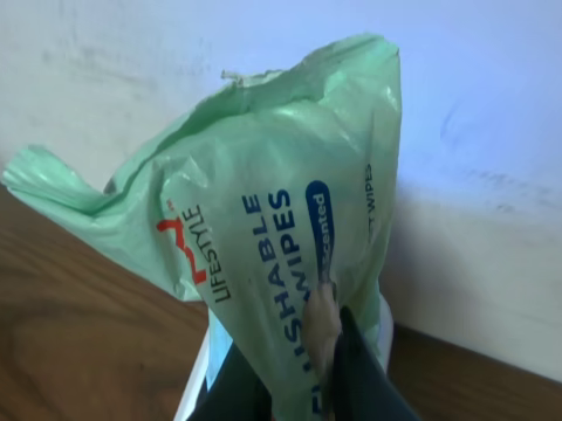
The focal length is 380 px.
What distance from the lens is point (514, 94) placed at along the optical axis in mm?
156

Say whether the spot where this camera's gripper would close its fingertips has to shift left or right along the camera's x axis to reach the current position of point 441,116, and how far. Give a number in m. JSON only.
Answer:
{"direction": "right", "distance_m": 0.073}

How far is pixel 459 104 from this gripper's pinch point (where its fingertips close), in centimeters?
13.4

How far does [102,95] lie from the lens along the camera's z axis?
0.239m

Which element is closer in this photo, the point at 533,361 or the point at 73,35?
the point at 73,35

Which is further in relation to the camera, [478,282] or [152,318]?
[152,318]

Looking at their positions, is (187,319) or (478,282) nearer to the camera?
(478,282)

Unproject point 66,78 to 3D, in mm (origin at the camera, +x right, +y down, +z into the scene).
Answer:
(-136, -84, 241)

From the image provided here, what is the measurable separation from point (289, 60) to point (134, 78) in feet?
0.321

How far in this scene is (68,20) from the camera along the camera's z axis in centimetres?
20.9

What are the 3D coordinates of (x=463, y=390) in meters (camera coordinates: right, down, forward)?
(0.125, 0.123, 0.256)

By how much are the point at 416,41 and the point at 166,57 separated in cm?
12.7

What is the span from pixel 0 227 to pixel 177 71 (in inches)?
9.15

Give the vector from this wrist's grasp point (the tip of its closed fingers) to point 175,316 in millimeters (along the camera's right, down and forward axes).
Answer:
(-78, 43, 183)

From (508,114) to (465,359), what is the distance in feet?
0.623

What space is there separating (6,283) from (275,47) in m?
0.264

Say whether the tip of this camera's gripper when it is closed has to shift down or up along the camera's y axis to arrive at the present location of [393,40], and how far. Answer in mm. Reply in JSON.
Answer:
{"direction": "up", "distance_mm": 107}

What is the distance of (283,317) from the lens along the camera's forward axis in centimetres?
6.7

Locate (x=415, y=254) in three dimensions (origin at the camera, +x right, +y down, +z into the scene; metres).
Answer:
(0.084, 0.027, 0.237)

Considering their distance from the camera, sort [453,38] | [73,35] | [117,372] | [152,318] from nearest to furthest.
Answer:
1. [453,38]
2. [73,35]
3. [117,372]
4. [152,318]

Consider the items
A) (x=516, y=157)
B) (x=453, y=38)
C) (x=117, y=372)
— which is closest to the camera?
(x=453, y=38)

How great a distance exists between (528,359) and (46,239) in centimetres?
38.4

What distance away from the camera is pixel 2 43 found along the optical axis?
23.8cm

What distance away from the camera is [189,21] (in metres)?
0.185

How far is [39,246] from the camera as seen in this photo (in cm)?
31.2

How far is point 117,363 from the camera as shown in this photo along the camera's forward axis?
0.821ft

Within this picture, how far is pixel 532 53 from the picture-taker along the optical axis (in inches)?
5.71
